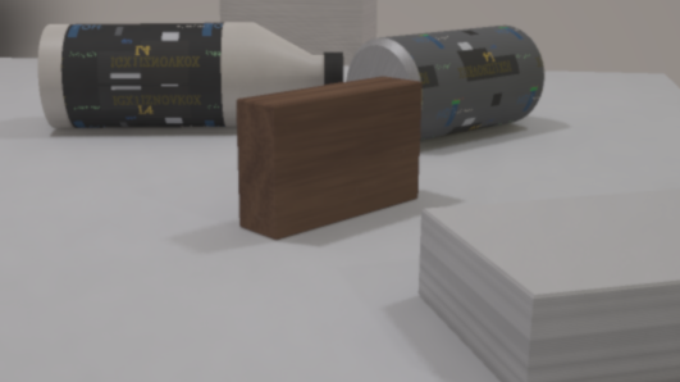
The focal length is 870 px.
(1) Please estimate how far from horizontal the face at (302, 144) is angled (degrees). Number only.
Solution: 90
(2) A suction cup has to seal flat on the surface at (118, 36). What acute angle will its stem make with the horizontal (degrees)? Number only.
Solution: 57
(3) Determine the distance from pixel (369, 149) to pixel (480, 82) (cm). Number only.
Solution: 16.5
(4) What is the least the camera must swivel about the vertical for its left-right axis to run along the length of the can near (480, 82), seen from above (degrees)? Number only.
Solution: 41
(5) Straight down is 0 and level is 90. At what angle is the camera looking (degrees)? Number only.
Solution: 74
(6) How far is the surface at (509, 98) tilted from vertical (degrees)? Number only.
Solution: 14
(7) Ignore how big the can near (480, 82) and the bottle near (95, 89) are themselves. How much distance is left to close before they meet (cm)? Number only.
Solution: 2.0
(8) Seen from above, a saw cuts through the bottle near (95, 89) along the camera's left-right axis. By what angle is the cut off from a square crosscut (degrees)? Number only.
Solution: 87
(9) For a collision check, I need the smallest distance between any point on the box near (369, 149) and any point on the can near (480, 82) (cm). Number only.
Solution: 7.5
